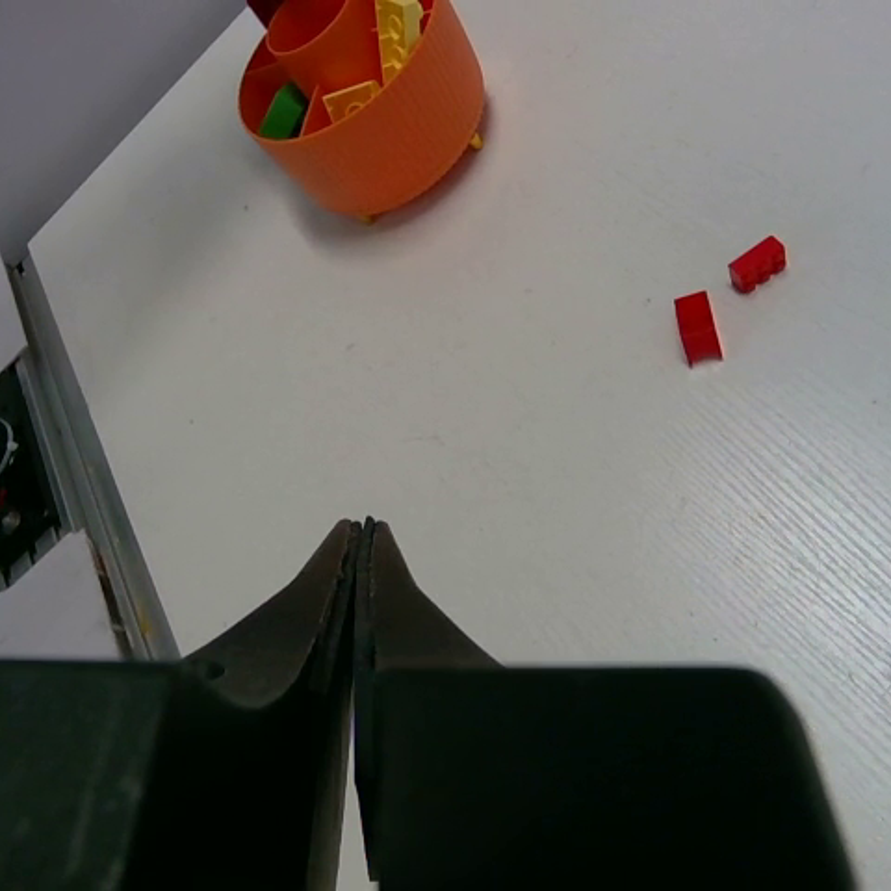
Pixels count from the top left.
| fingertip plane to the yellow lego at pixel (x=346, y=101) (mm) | 361 |
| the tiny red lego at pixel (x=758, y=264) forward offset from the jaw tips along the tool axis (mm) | 209 |
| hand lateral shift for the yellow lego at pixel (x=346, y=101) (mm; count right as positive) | -25 |
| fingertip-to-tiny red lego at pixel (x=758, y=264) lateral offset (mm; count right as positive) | 179 |
